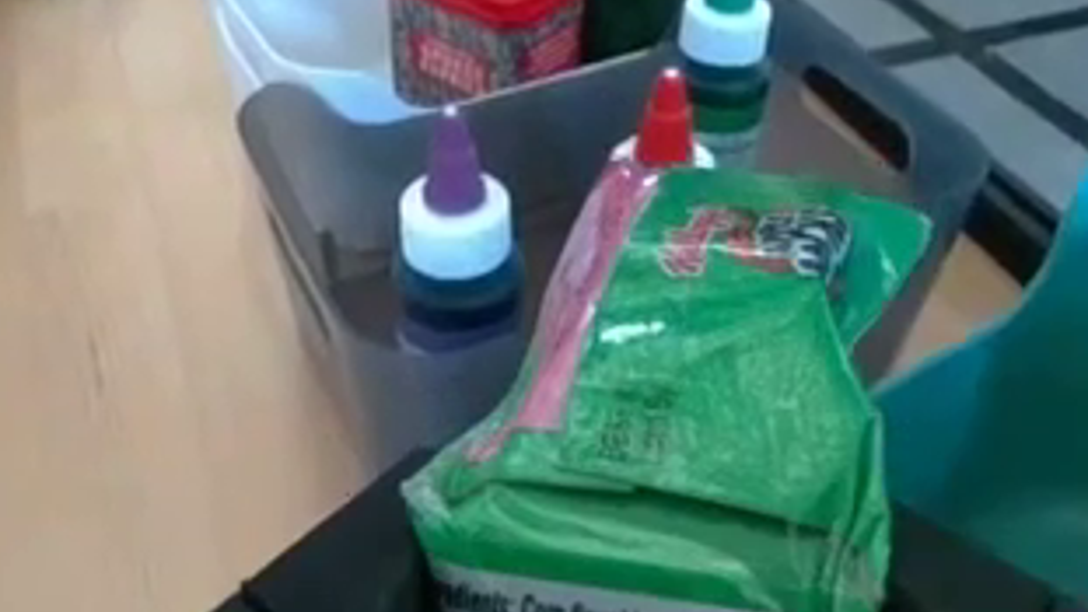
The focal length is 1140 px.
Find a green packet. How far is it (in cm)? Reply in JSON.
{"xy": [676, 442], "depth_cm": 8.6}
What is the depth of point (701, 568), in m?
0.079
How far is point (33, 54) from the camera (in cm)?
53.2
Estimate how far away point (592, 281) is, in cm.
9.9
